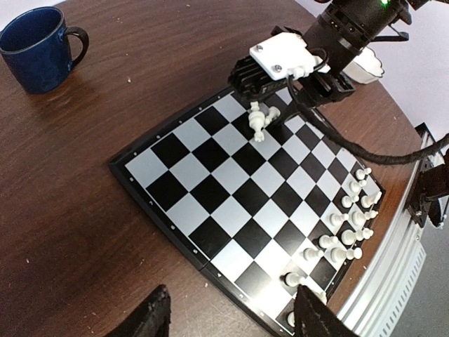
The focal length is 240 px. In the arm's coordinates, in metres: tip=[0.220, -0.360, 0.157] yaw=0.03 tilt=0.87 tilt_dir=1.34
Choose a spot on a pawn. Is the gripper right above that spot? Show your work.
Pawn: at (360, 173)
Going straight down, the gripper lands at: (190, 280)
Error right in the picture ≈ 0.234 m
Error up in the picture ≈ 0.139 m
Picture right, in the arm's axes = (cos(yaw), sin(yaw)) = (cos(0.03), sin(0.03)) = (1.000, 0.030)
Picture up, in the arm's axes = (-sin(yaw), cos(yaw)) = (-0.030, 1.000)
Move = error right · picture right + error up · picture up = 0.234 · (1.000, 0.030) + 0.139 · (-0.030, 1.000) = (0.230, 0.146) m
New position = tip + move = (0.220, -0.360) + (0.230, 0.146) = (0.450, -0.214) m
Distance to move = √(0.230² + 0.146²) = 0.272 m
Lined up (within 0.02 m)? 0.272 ≥ 0.02, so no
